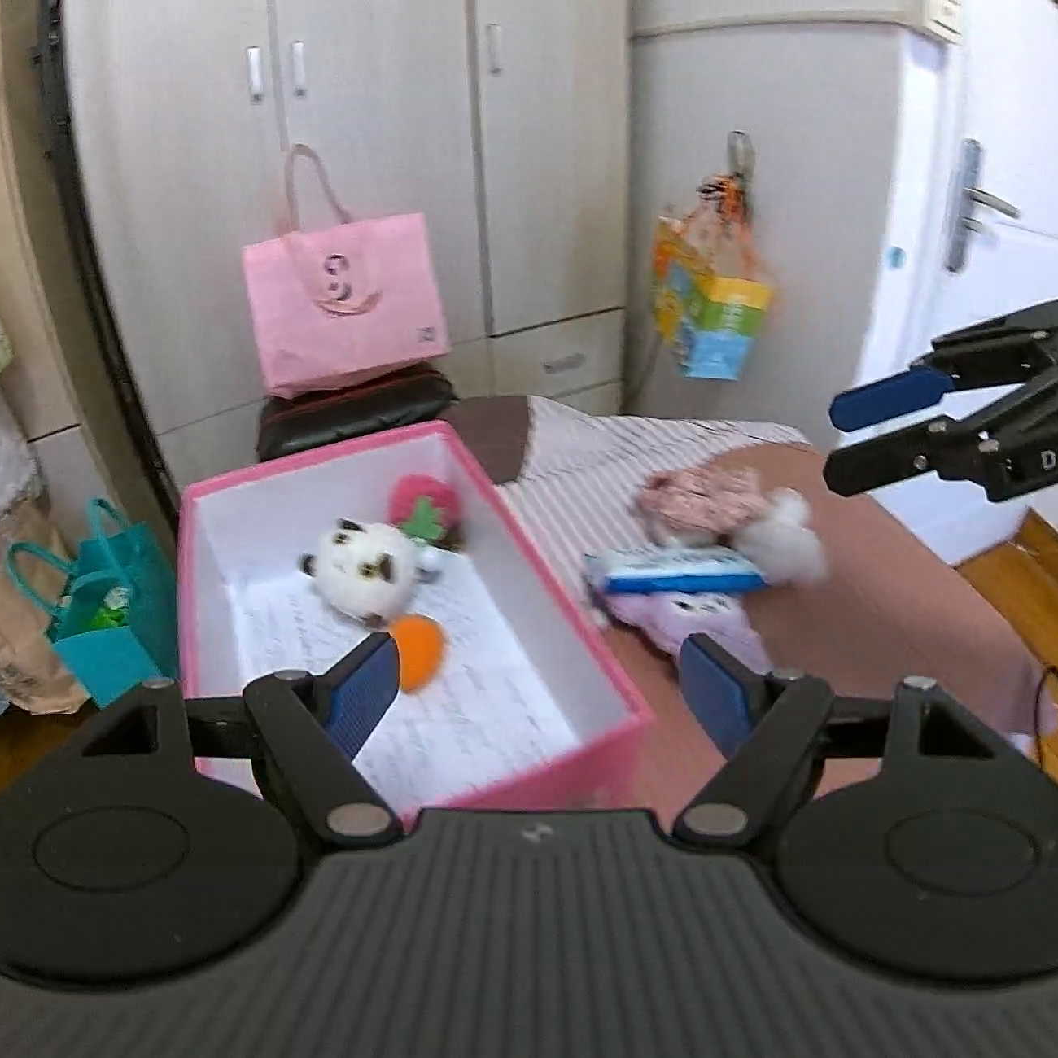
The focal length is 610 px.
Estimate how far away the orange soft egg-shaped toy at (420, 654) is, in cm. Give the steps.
Actual size ≈ 4.7 cm
Endpoints: (412, 614), (427, 683)
Apparent size = √((427 - 412)² + (683 - 614)²) = 71 px
Distance = focal length · actual size / apparent size = 610 · 4.7 / 71 = 40.4 cm
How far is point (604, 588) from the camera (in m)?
0.418
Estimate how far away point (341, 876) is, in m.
0.048
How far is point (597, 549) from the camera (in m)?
0.498
